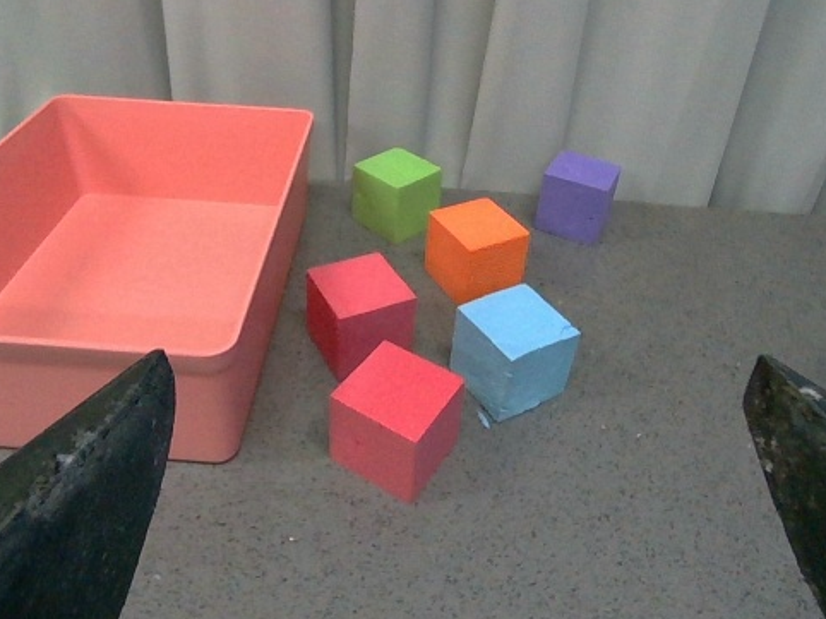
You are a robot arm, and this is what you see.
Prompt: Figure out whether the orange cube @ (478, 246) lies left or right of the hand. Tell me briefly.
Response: Right, that's it.

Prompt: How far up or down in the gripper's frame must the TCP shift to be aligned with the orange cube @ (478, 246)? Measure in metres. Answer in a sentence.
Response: Move the gripper 0.196 meters down.

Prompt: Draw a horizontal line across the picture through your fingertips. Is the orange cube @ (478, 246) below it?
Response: No.

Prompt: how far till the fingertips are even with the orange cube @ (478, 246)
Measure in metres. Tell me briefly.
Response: Looks like 0.385 meters.

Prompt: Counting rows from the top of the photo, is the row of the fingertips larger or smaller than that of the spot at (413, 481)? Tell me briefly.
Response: The row number is smaller for the fingertips.

